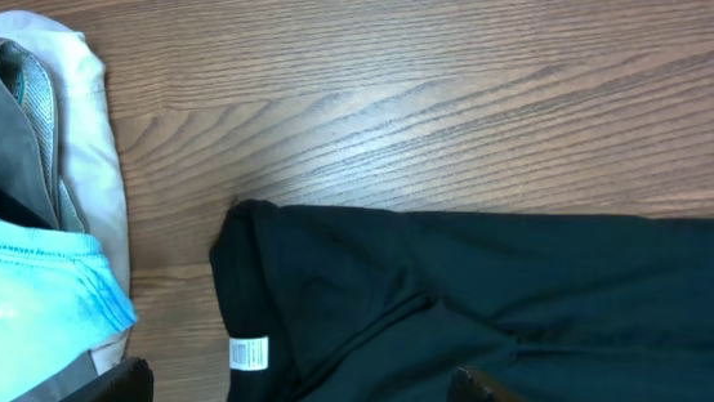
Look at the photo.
How far is the dark fabric at pixel x=561, y=302 beyond where the jaws currently end, along the gripper axis? In centimeters, please.
Answer:
22.2cm
Along the approach direction, how far must the gripper still advance to reach the white tag at pixel x=248, y=349? In centimeters, please.
Answer:
19.7cm
I need to center on the white tag at pixel x=248, y=349. Shift left or right?
Answer:
Left
